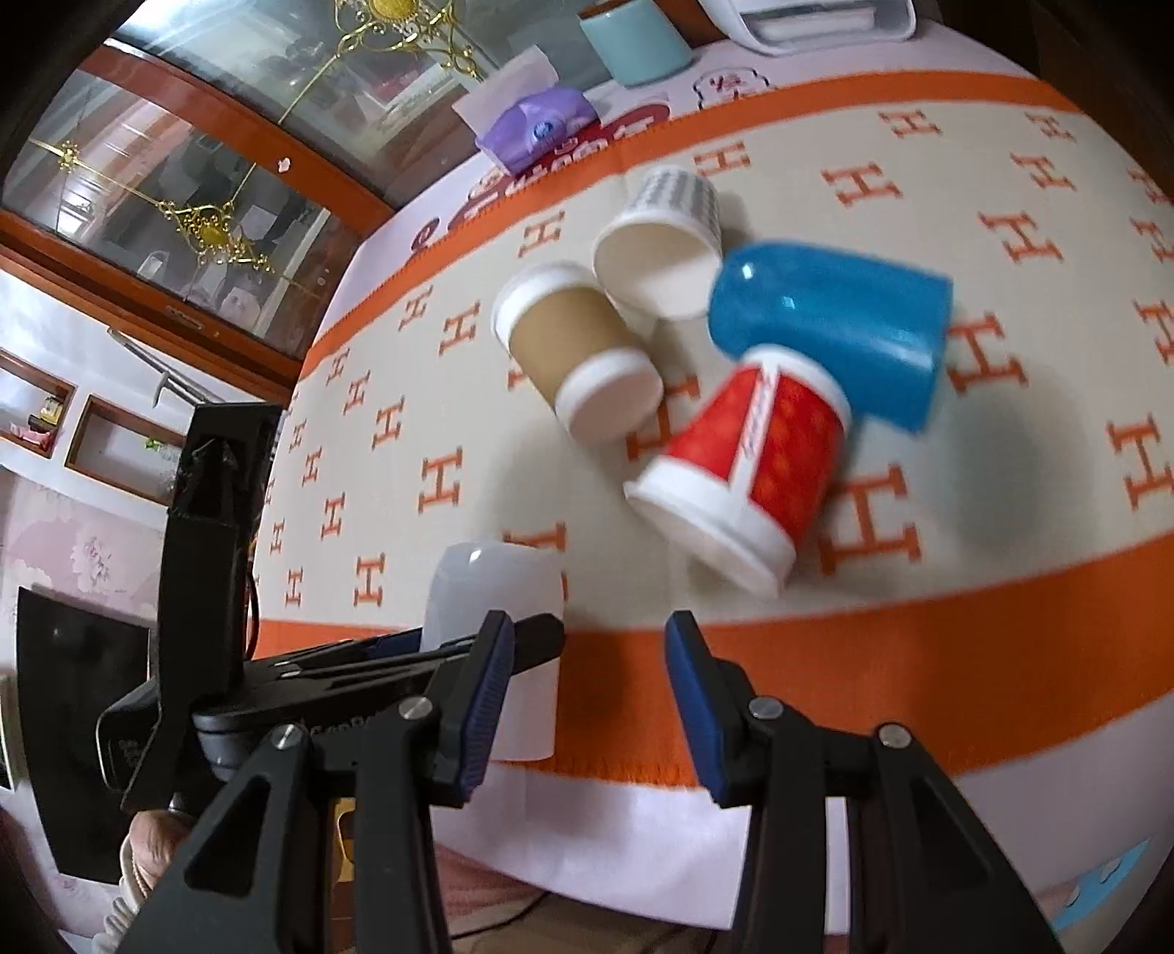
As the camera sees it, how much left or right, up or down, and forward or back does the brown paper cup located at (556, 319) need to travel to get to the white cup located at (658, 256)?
right: 5.4 cm; up: 4.6 cm; forward: 1.2 cm

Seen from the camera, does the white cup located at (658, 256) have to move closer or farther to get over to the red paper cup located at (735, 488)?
closer

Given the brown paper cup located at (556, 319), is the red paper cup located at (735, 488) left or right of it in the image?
right

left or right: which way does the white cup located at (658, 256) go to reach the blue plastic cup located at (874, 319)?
right

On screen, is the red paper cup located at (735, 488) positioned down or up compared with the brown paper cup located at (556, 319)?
down

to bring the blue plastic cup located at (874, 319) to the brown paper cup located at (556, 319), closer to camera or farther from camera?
farther

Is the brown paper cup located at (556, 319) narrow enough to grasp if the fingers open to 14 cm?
yes

